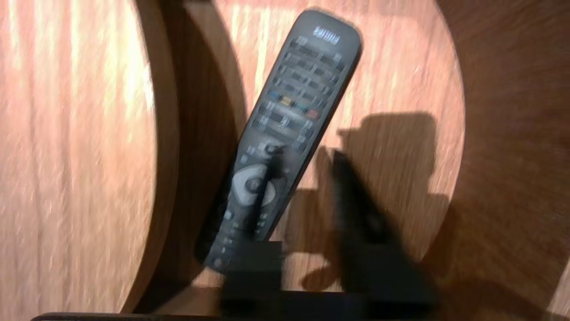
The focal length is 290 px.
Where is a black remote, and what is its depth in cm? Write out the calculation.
Location: (311, 72)
Edge pixels: (218, 271), (337, 19)
Apparent size = √((337 - 218)² + (271 - 19)²) = 279 px
Physical size ≈ 18.8 cm
Distance from the camera = focal length · physical size / apparent size = 290 · 18.8 / 279 = 19.5 cm
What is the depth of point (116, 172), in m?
0.141
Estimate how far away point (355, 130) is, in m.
0.203
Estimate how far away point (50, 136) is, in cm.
14.6
